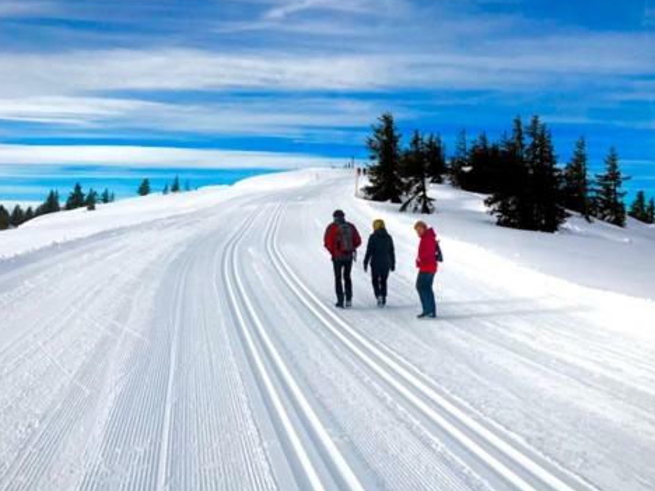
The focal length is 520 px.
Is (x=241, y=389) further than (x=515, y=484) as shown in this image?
Yes

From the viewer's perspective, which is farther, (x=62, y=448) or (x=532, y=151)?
(x=532, y=151)

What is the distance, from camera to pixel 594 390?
559 cm

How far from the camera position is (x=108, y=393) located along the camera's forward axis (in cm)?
553

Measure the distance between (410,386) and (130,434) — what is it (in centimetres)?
287

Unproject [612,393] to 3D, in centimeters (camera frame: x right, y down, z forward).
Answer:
(299, 155, 550)

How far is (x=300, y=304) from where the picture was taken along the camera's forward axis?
1028 centimetres

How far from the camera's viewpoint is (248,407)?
5.11 metres

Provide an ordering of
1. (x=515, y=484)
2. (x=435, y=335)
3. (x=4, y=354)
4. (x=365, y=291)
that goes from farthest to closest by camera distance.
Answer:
(x=365, y=291)
(x=435, y=335)
(x=4, y=354)
(x=515, y=484)

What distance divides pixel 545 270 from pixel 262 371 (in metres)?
10.1

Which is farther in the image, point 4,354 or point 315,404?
point 4,354

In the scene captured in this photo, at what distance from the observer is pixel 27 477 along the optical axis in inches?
152

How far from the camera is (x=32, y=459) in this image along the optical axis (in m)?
4.13

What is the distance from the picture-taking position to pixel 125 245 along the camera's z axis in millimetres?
19491

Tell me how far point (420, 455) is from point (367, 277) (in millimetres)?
9234

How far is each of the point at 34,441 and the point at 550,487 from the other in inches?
161

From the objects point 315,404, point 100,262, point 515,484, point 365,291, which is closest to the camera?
point 515,484

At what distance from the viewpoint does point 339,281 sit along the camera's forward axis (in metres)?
10.3

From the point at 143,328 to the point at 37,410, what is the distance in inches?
124

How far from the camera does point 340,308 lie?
10119 mm

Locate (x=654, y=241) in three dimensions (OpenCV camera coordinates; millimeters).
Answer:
(28480, -377, 45286)

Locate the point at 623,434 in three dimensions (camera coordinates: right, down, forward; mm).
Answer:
(2556, 1630, 4541)

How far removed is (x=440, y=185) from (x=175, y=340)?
190 ft
